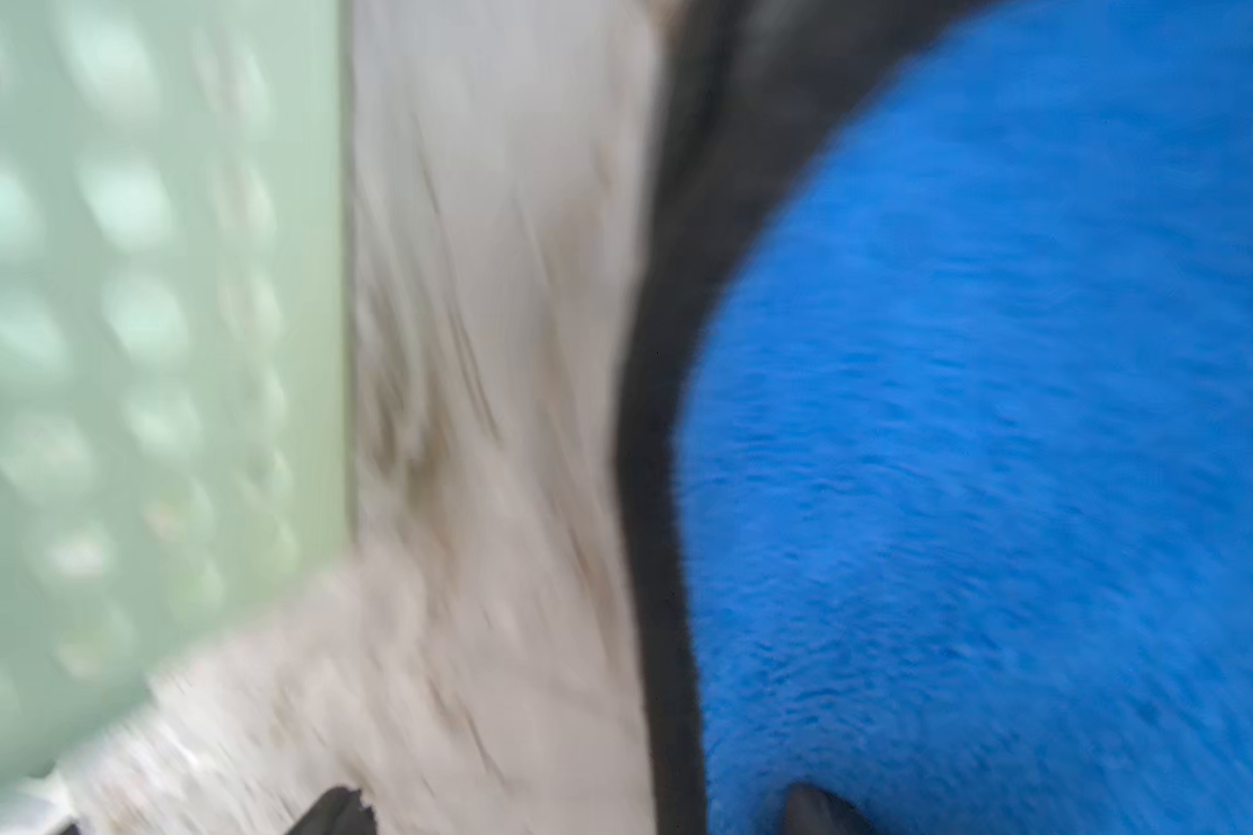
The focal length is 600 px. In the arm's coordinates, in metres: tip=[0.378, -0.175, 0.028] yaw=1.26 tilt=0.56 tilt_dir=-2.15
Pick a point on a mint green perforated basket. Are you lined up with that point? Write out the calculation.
Mint green perforated basket: pixel (36, 103)
Going straight down, the gripper lands at: (628, 737)
Gap right in the picture ≈ -0.044 m
Gap up in the picture ≈ 0.091 m
Picture right, in the arm's axes = (cos(yaw), sin(yaw)) = (cos(1.26), sin(1.26)) = (0.306, 0.952)
Picture up, in the arm's axes = (-sin(yaw), cos(yaw)) = (-0.952, 0.306)
Move = gap right × picture right + gap up × picture up = -0.044 × (0.306, 0.952) + 0.091 × (-0.952, 0.306) = (-0.100, -0.014) m
Target = tip + move = (0.378, -0.175) + (-0.100, -0.014) = (0.278, -0.189) m
Length of the move = √((-0.100)² + (-0.014)²) = 0.101 m
Lined up (within 0.02 m)? 0.101 ≥ 0.02, so no
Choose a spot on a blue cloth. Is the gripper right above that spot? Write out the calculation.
Blue cloth: pixel (1167, 260)
Going straight down, the gripper lands at: (628, 737)
Gap right in the picture ≈ 0.054 m
Gap up in the picture ≈ 0.076 m
Picture right, in the arm's axes = (cos(yaw), sin(yaw)) = (cos(1.26), sin(1.26)) = (0.306, 0.952)
Picture up, in the arm's axes = (-sin(yaw), cos(yaw)) = (-0.952, 0.306)
Move = gap right × picture right + gap up × picture up = 0.054 × (0.306, 0.952) + 0.076 × (-0.952, 0.306) = (-0.056, 0.075) m
Target = tip + move = (0.378, -0.175) + (-0.056, 0.075) = (0.322, -0.100) m
Length of the move = √((-0.056)² + 0.075²) = 0.094 m
Lined up (within 0.02 m)? 0.094 ≥ 0.02, so no
